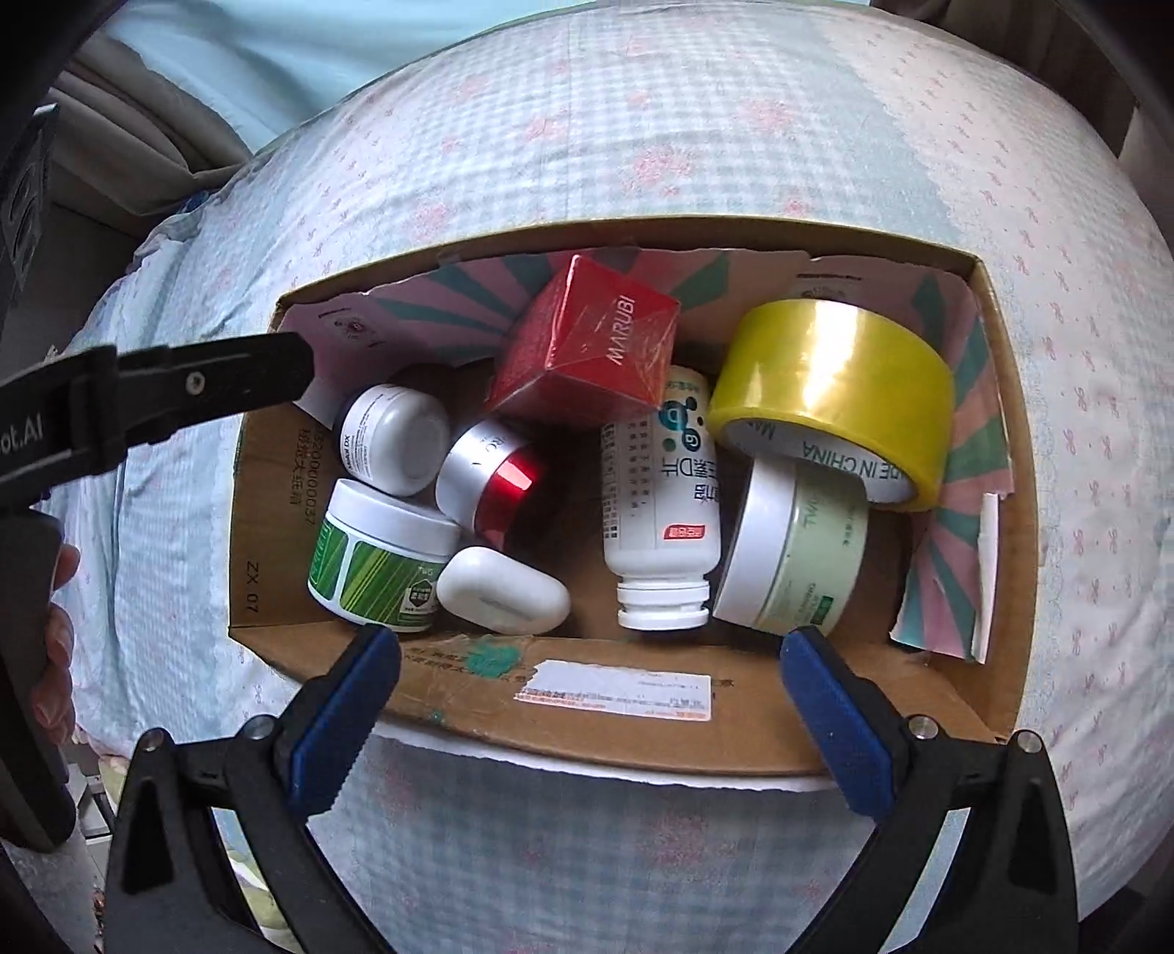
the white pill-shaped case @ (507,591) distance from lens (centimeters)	18
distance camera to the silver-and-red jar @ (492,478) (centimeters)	18
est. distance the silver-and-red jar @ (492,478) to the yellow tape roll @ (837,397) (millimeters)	130
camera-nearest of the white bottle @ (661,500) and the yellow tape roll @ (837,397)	yellow tape roll
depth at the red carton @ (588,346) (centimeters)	13
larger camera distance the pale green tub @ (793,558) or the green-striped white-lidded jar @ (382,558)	green-striped white-lidded jar
